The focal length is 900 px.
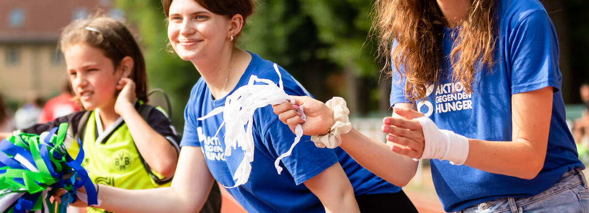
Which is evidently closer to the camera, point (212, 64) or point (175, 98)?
point (212, 64)

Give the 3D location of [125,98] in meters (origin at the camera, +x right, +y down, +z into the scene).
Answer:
(-0.66, -0.03, 3.45)

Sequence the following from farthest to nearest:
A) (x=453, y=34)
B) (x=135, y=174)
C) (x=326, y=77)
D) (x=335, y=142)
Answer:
1. (x=326, y=77)
2. (x=135, y=174)
3. (x=453, y=34)
4. (x=335, y=142)

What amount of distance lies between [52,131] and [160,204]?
410mm

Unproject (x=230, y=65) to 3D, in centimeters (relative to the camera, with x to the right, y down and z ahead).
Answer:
(-20, -13, 284)

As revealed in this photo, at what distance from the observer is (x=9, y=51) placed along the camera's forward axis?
65.7 metres

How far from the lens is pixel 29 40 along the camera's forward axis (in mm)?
65184

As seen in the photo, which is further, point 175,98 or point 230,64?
point 175,98

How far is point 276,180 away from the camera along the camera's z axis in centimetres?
269

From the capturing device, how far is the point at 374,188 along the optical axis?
110 inches

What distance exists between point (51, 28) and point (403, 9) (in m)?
66.1

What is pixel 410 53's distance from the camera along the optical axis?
2.61 m

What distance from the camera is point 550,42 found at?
2.32m

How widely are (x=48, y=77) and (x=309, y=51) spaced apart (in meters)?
40.4

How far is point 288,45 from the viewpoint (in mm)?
29471

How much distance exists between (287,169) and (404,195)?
55 cm

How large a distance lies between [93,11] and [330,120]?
2.50 m

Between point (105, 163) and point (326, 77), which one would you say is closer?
point (105, 163)

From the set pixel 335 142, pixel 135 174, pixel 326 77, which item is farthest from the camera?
pixel 326 77

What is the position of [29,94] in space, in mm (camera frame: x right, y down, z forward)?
(-19496, -912, 64428)

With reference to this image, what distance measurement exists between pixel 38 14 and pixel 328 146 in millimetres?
67969

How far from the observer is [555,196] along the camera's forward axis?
2442 millimetres

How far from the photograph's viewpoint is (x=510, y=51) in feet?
7.79
